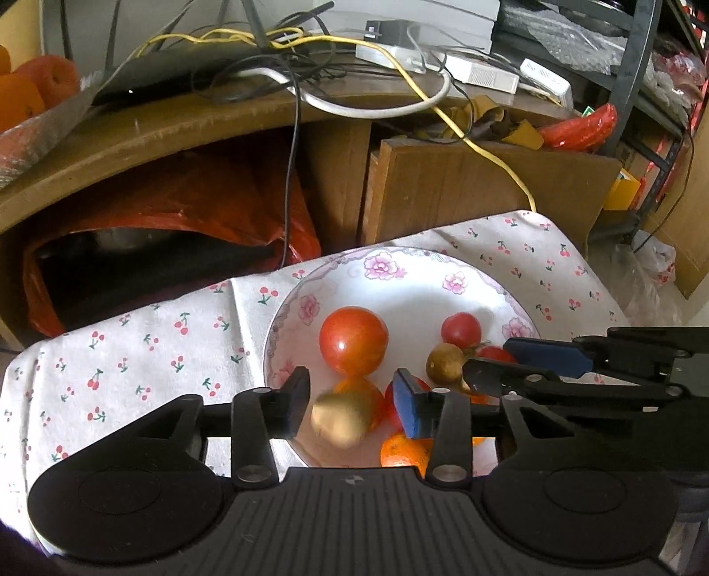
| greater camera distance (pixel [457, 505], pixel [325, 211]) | pixel [325, 211] |
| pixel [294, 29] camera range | 30.9 centimeters |
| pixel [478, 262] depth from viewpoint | 29.5 centimeters |
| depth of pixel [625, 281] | 61.3 centimeters |
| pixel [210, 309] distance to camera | 24.5 centimeters |
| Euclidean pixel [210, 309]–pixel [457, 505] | 23.7 centimeters |
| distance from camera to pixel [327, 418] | 17.2 centimeters |
